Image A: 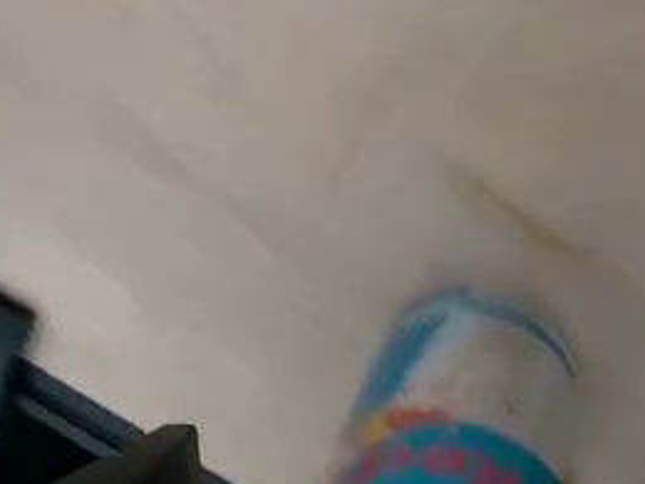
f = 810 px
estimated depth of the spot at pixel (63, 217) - 0.23 m
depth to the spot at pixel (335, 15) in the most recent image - 0.19 m
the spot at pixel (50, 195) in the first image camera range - 0.23 m
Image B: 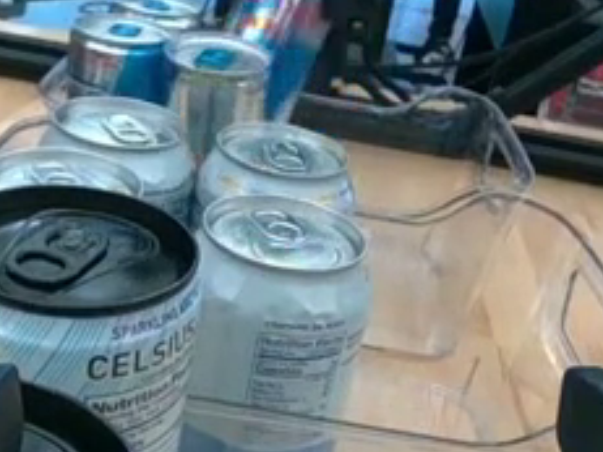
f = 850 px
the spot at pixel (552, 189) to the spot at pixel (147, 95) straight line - 0.44 m
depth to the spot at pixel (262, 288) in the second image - 0.26 m
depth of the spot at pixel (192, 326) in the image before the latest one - 0.23 m
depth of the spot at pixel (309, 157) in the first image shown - 0.21 m
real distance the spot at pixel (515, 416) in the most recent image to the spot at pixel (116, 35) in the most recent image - 0.28 m
